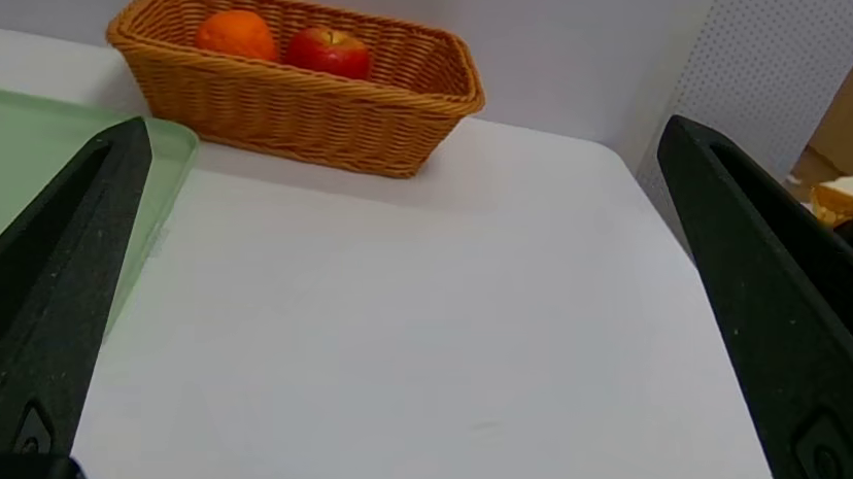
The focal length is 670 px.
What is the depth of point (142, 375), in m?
0.326
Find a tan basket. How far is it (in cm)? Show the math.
Position in the image: (268, 107)
Opposite edges: (109, 42), (467, 114)
Size in the image = √((467 − 109)² + (114 − 42)²) = 365 px
Actual size ≈ 26.3 cm
Depth = focal length × actual size ÷ size in the image = 670 × 26.3 ÷ 365 = 48.3 cm
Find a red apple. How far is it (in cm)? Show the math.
Position in the image: (327, 50)
Opposite edges: (290, 42), (369, 59)
Size in the image = √((369 − 290)² + (59 − 42)²) = 81 px
Actual size ≈ 7.0 cm
Depth = focal length × actual size ÷ size in the image = 670 × 7.0 ÷ 81 = 57.9 cm
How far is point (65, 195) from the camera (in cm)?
10.1
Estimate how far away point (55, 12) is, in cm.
66.8
